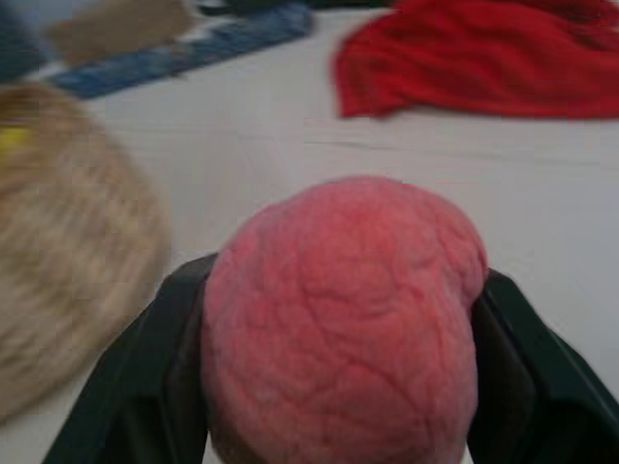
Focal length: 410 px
Would you say the basket at <56, 244> is behind the peach at <343, 322>, depth-wise, from the camera's view? (yes/no)
yes
distance from camera to the spot at <50, 251>?
7.1 in
How far into the scene is the spot at <234, 435>, counting from the camera?
2.5 in
Range to the spot at <485, 33>?
13.9 in
What distance is there between the peach at <343, 322> and the spot at <469, 110>?
13.1 in
